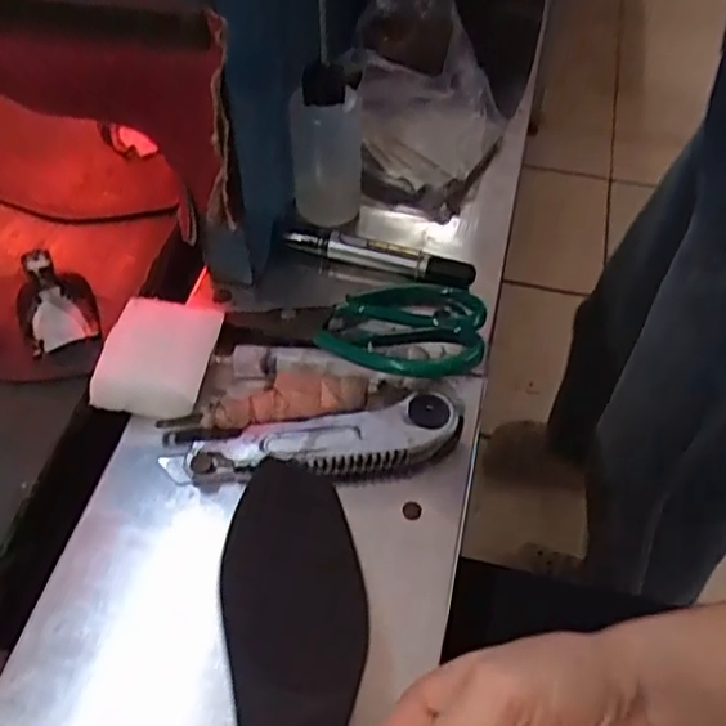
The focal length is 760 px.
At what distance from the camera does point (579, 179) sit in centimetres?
180.7

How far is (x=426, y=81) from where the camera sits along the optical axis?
0.56m

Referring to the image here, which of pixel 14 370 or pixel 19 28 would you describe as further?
pixel 14 370

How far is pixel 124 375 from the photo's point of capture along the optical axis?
1.435 feet

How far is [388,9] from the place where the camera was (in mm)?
621

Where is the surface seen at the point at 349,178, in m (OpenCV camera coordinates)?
(-0.010, -0.134, 0.551)

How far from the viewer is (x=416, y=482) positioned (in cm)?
43.5

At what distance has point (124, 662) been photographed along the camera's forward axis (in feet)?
1.17

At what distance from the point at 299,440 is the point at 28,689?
0.569ft

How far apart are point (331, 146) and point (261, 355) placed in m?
0.17

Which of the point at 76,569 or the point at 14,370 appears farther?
the point at 14,370

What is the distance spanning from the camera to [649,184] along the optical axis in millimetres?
1972

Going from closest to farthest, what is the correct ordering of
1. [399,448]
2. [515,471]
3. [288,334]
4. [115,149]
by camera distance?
[399,448] → [288,334] → [115,149] → [515,471]

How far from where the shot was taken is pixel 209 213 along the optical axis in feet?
1.50

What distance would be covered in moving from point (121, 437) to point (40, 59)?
20.8 centimetres

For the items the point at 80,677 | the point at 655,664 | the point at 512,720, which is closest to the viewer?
the point at 512,720

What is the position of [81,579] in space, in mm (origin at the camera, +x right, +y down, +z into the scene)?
(-143, 110, 386)

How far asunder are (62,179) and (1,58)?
0.23 m

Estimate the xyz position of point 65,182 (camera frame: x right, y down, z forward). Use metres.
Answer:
(-0.242, -0.147, 0.617)

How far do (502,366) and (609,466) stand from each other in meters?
0.51

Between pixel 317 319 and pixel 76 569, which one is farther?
pixel 317 319

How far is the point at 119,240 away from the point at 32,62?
0.17 m

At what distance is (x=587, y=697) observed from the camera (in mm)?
267
